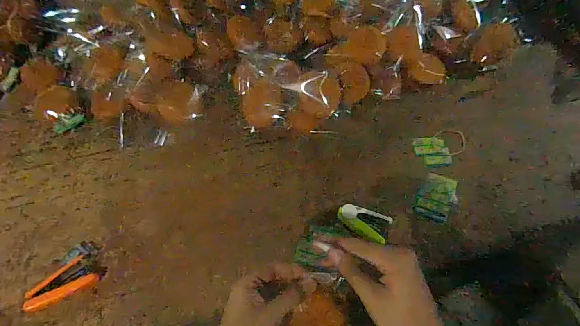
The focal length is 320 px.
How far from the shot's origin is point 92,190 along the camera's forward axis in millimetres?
565

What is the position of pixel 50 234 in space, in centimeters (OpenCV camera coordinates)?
(-38.7, 11.6, 52.2)

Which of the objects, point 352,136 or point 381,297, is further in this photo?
point 352,136

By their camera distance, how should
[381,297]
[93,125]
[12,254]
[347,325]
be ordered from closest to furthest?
[381,297] < [347,325] < [12,254] < [93,125]

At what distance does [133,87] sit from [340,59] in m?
0.400

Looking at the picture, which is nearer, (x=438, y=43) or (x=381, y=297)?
(x=381, y=297)

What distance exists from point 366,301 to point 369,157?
1.021 ft

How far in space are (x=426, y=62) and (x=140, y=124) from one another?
0.568 metres

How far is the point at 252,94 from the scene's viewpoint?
0.611m

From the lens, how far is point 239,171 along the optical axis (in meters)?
0.579

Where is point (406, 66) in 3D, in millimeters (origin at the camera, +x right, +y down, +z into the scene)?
(235, -194, 649)

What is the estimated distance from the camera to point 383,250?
13.09 inches

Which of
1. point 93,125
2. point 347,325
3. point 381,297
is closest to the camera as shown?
point 381,297

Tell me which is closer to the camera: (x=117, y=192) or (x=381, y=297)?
(x=381, y=297)

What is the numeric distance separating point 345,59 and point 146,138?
0.413 metres

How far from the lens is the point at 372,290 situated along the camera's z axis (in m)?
0.324

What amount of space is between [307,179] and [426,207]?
208mm

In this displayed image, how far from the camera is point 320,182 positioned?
0.576 metres

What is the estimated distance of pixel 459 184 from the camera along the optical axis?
551 millimetres

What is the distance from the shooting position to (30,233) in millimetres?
509

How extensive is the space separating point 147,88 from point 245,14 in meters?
0.274

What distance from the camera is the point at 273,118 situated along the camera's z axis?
2.000ft

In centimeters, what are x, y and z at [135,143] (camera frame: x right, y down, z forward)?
(-28.5, -3.7, 59.4)
